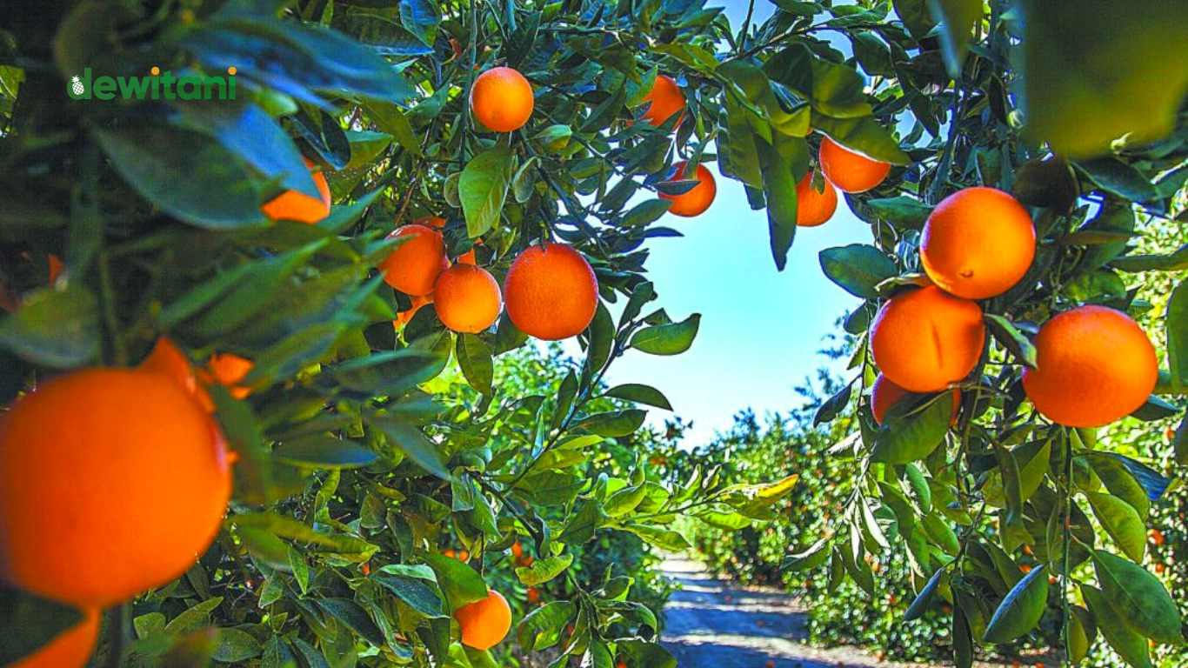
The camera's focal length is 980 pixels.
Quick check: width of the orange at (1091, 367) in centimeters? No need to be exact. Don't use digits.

eight centimetres

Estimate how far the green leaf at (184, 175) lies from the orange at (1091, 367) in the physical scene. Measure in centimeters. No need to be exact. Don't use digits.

fifty-three centimetres

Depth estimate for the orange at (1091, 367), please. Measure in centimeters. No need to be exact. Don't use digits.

sixty-one centimetres

